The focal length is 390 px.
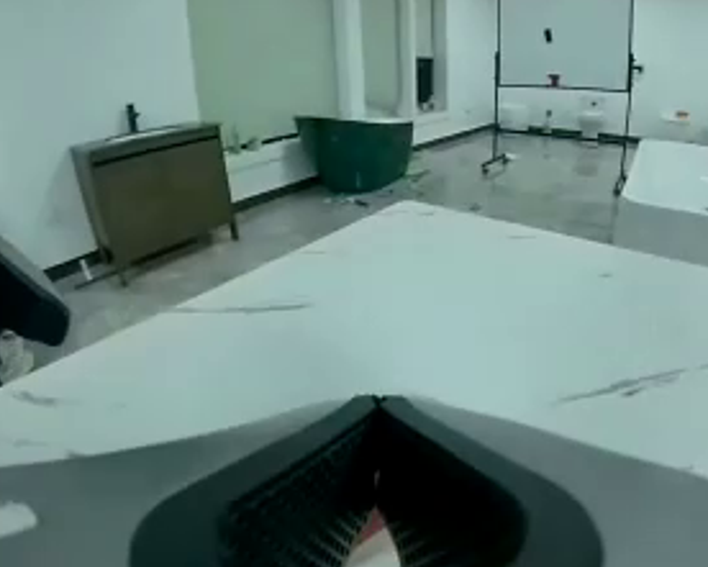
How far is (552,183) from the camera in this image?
3.248 m

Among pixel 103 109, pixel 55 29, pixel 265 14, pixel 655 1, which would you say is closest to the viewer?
pixel 55 29

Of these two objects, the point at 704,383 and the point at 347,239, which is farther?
the point at 347,239

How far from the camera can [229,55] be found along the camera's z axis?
265.6 centimetres

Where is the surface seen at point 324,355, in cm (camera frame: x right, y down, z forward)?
(-2.9, 7.0, 37.9)

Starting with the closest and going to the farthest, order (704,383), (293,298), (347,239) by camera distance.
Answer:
(704,383), (293,298), (347,239)

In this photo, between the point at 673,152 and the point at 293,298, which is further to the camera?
the point at 673,152

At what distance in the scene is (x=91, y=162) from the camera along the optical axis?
1770mm

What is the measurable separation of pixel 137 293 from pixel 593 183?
12.607 feet

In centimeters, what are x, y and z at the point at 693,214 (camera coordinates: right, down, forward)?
(116.9, -19.5, 103.5)

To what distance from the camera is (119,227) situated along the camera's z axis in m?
2.047

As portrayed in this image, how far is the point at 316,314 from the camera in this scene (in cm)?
43.5

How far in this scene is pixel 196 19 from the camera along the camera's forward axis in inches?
92.09

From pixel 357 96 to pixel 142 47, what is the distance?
2.191 m

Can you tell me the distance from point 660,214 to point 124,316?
2492mm

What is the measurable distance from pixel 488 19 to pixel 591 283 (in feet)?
19.474

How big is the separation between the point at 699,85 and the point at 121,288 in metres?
6.419

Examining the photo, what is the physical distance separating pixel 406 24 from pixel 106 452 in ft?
15.390

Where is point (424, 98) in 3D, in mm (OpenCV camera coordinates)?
(897, -2375, 4549)

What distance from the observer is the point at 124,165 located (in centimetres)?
191.6

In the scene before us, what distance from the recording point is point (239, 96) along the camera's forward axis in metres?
2.872

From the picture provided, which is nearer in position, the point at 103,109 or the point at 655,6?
the point at 103,109

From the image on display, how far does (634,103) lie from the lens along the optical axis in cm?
401.9
